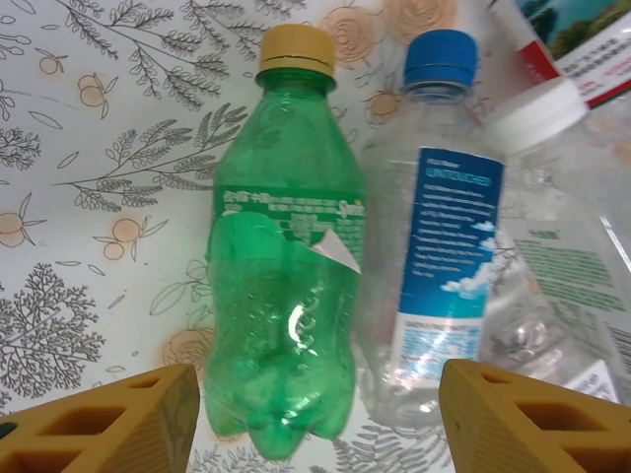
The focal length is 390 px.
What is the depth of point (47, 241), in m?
0.17
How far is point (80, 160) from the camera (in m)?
0.17
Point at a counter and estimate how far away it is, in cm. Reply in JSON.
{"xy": [79, 197], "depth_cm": 17.1}
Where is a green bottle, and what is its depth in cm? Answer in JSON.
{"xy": [281, 296], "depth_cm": 13.5}
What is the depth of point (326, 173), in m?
0.14
